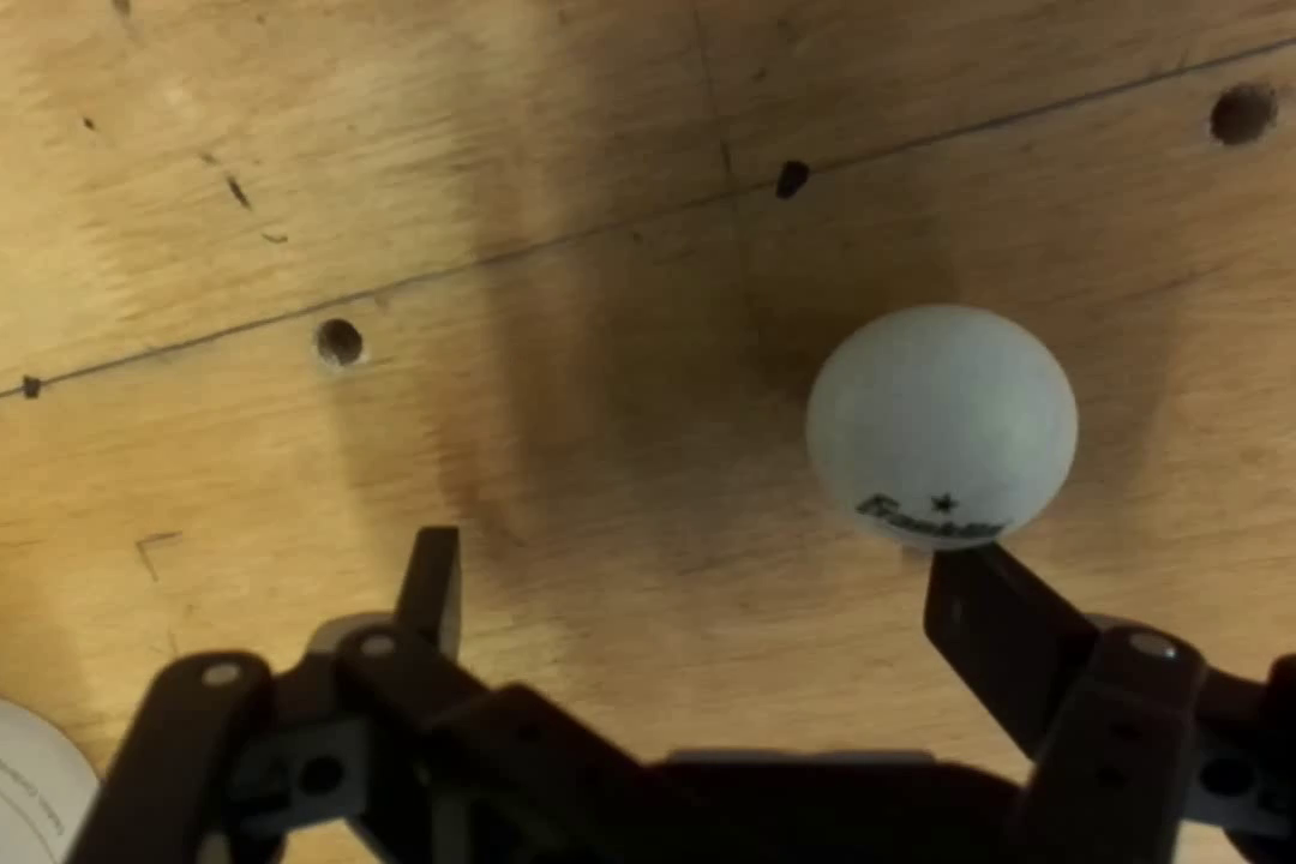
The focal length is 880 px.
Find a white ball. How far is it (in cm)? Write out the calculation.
Pixel: (941, 412)
Edges: (942, 306), (942, 549)
Apparent size = 549 - 306 = 243 px
True size: about 3.8 cm
Distance from the camera = focal length * true size / apparent size = 880 * 3.8 / 243 = 13.8 cm
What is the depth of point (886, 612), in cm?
18.1
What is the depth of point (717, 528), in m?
0.179
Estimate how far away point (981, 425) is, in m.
0.129
